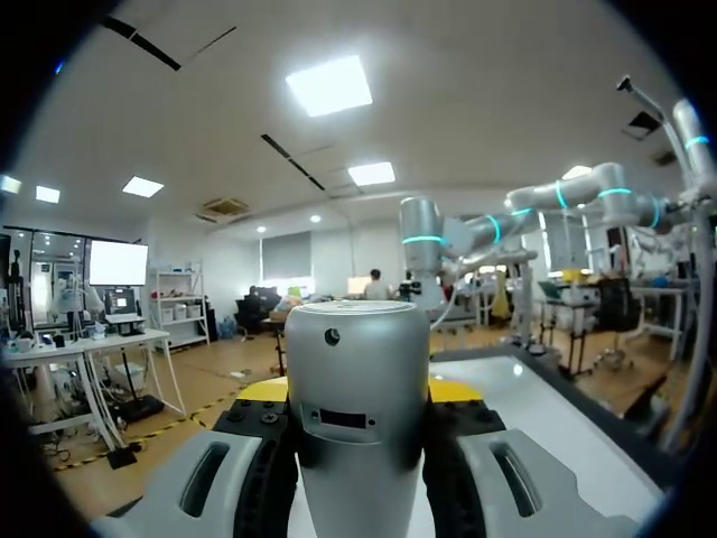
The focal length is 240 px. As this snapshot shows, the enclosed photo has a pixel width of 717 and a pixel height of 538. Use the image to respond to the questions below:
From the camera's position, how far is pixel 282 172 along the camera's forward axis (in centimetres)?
292.7

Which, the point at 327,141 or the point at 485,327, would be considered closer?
the point at 327,141

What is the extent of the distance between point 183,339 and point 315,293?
3174 mm

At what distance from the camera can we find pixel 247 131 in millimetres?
1896

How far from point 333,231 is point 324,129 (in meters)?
3.353

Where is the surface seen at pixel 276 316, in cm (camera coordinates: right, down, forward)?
(-85.8, 38.6, 219.3)

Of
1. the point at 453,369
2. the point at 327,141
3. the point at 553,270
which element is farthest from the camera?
the point at 553,270

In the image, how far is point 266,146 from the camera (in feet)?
7.349

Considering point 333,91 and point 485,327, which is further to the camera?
point 485,327

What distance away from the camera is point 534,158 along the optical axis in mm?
2453

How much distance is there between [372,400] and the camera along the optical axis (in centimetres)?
6.6

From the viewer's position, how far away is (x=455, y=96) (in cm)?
161.1

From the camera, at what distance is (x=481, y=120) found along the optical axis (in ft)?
6.266

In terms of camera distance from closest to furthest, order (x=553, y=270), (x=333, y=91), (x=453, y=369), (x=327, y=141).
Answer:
(x=453, y=369) < (x=333, y=91) < (x=327, y=141) < (x=553, y=270)

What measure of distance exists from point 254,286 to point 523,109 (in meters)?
6.319

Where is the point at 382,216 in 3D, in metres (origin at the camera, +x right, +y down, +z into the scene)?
(0.405, -1.310, 5.042)

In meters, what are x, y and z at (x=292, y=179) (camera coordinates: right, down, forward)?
(-1.053, -1.444, 3.209)

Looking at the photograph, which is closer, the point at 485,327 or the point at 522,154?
the point at 522,154

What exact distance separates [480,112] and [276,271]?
5.193 metres

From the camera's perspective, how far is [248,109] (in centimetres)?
157.9

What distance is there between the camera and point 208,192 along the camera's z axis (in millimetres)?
2984

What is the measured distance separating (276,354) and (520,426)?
3.788 m

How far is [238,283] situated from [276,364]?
3209 mm
